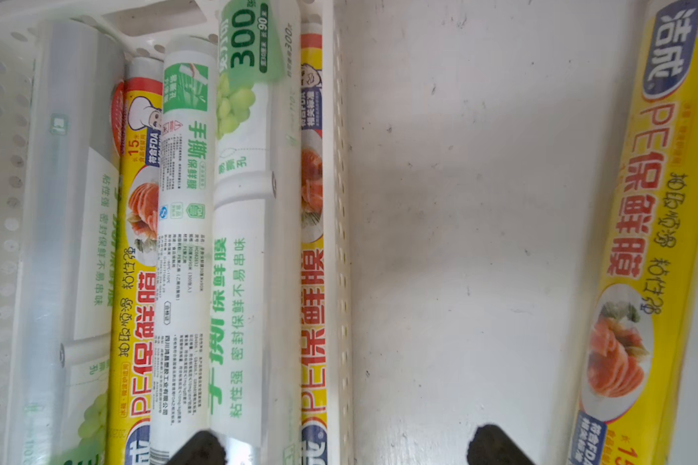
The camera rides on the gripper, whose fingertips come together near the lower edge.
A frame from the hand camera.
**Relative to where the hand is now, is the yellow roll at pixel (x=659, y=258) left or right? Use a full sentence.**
To grasp the yellow roll at pixel (x=659, y=258), the jaws have to slide right.

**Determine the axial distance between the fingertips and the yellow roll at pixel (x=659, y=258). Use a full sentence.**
The remaining forward travel before the fingers are even with the yellow roll at pixel (x=659, y=258) is 9.3 cm.

